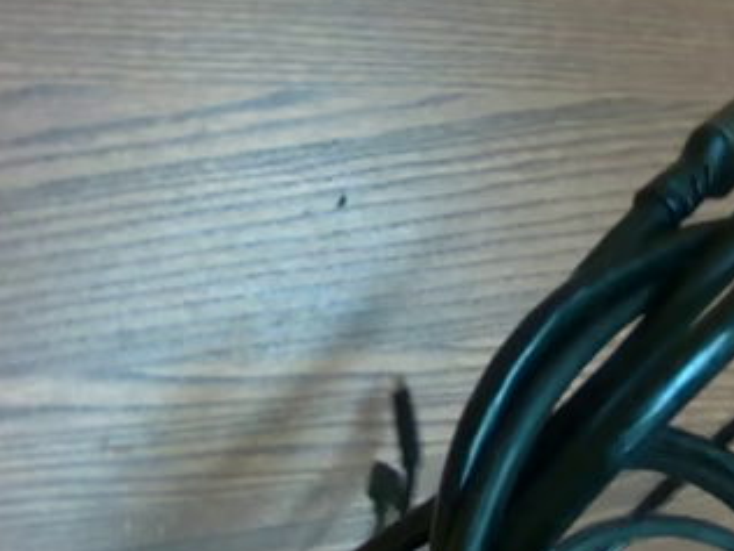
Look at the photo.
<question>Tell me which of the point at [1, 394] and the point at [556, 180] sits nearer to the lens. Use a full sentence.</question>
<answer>Between the point at [556, 180] and the point at [1, 394], the nearer to the camera turns out to be the point at [1, 394].</answer>
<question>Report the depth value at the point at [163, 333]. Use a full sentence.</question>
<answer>In camera coordinates, the point at [163, 333] has a depth of 0.333 metres.</answer>
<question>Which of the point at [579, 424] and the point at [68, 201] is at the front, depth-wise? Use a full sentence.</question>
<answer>In the depth comparison of the point at [579, 424] and the point at [68, 201], the closer one is the point at [579, 424].</answer>
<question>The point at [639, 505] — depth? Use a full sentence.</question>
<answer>The point at [639, 505] has a depth from the camera of 0.362 metres.</answer>
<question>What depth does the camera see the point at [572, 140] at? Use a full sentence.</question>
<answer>From the viewpoint of this photo, the point at [572, 140] is 0.378 metres away.</answer>
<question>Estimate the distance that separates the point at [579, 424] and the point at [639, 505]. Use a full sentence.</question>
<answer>The vector from the point at [579, 424] to the point at [639, 505] has a length of 0.317 metres.</answer>
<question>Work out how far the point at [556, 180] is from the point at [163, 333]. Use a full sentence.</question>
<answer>The real-world distance between the point at [556, 180] and the point at [163, 333] is approximately 0.197 metres.</answer>
